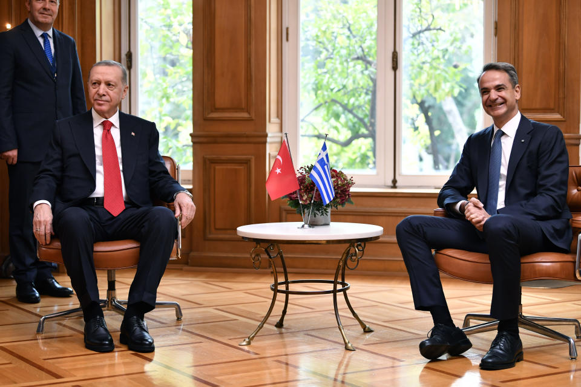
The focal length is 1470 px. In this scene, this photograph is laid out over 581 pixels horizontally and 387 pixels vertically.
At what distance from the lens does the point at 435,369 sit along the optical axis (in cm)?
574

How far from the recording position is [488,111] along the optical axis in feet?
21.9

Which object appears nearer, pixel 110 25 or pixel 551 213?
pixel 551 213

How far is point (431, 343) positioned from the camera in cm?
587

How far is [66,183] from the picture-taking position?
7004mm

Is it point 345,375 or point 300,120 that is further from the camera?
point 300,120

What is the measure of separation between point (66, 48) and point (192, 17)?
2.28 meters

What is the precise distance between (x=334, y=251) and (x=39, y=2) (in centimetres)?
329

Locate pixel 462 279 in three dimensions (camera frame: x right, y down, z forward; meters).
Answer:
(0.73, 0.37, 6.28)

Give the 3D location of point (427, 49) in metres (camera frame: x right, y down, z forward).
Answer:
(1.02, -1.07, 10.94)

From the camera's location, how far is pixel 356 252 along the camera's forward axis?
6621 millimetres

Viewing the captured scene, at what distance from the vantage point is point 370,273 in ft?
34.6

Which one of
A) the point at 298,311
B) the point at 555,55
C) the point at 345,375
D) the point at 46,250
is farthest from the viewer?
the point at 555,55

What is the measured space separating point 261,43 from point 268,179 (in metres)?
3.89

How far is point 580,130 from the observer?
10.1 m

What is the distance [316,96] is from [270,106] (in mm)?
532

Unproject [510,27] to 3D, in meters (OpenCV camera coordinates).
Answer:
(1.52, -1.15, 10.15)

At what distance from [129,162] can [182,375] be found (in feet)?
6.07

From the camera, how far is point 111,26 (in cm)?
1158

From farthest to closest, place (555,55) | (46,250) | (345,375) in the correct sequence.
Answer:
1. (555,55)
2. (46,250)
3. (345,375)

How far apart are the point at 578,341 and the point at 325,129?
16.3 ft

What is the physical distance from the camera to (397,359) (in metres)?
6.04
